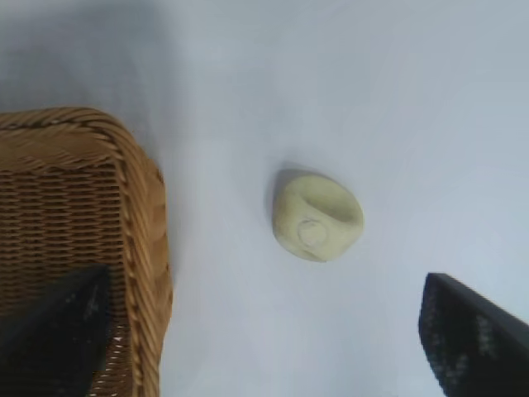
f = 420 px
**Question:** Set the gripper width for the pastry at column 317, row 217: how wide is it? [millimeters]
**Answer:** 63

